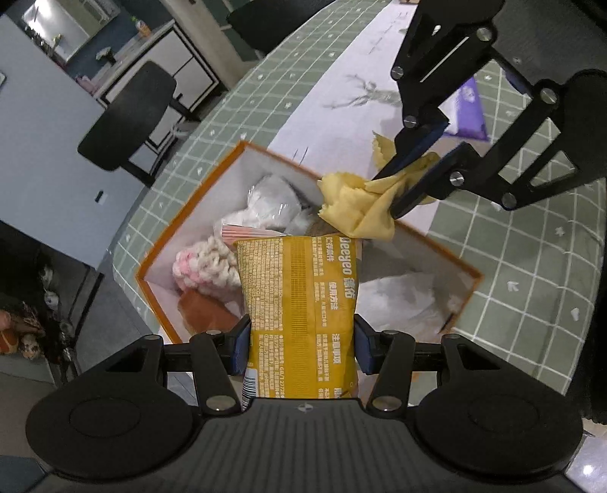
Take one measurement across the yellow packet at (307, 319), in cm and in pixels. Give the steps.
Real size ≈ 4.7 cm
Opposite edges: (251, 322), (353, 318)
Size in the image = √((353 - 251)² + (322 - 318)²) = 102 px
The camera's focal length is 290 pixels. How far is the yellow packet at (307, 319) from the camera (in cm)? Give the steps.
Depth = focal length × real size / size in the image = 290 × 4.7 / 102 = 13.4 cm
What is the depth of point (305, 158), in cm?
41.7
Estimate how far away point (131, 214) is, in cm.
163.5
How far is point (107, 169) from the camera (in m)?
0.71
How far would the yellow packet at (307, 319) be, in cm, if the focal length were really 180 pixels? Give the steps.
Depth = focal length × real size / size in the image = 180 × 4.7 / 102 = 8.3 cm
